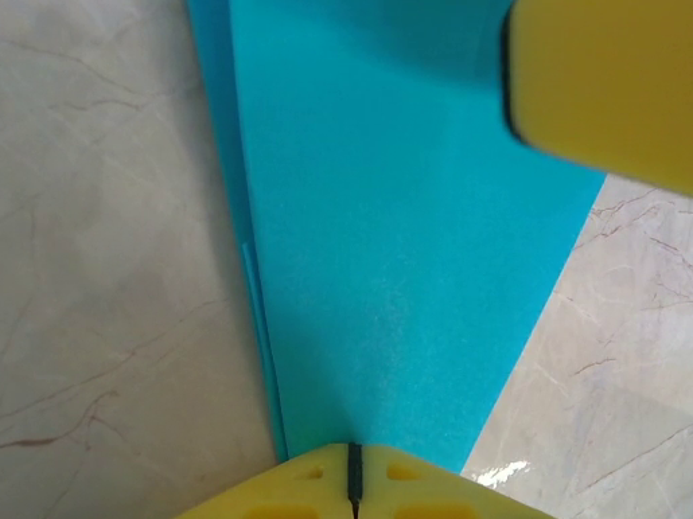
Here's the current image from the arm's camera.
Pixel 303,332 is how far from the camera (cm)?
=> The scene depth at pixel 303,332 is 8.3 cm.
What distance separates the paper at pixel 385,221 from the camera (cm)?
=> The distance from the camera to the paper at pixel 385,221 comes out to 8.7 cm.
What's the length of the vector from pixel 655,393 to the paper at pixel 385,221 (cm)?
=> The distance of pixel 655,393 from the paper at pixel 385,221 is about 12.4 cm.
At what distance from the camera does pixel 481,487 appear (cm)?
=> Measured from the camera, pixel 481,487 is 7.2 cm away.
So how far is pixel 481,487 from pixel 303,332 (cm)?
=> Straight-line distance, pixel 481,487 to pixel 303,332: 3.4 cm.
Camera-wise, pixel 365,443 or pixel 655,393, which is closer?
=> Comparing how far pixel 365,443 and pixel 655,393 are from the camera, the nearer is pixel 365,443.
